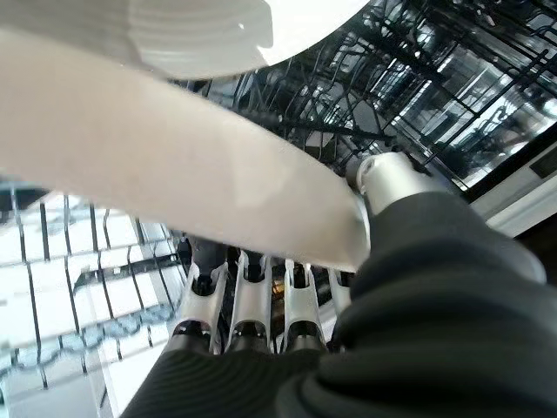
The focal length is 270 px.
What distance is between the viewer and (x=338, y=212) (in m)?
0.08

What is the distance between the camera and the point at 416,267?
0.05 m

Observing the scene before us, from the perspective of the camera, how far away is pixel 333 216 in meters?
0.08

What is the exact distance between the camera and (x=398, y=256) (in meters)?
0.05

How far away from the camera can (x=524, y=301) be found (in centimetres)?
4.2

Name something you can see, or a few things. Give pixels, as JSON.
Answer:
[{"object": "plate", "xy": [173, 173]}]

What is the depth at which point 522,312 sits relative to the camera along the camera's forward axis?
42 millimetres
